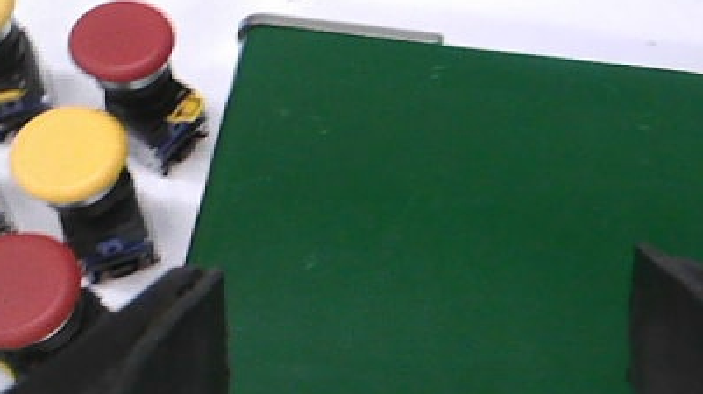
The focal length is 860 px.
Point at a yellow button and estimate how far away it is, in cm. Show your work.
Position in the image: (71, 149)
Edge pixels: (11, 155), (127, 155)
Apparent size = 127 - 11 = 116 px
Physical size ≈ 3.8 cm
Depth = focal length * physical size / apparent size = 860 * 3.8 / 116 = 28.2 cm
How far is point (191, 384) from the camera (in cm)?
9.8
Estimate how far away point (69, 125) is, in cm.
30.1
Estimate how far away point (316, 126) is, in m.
0.313
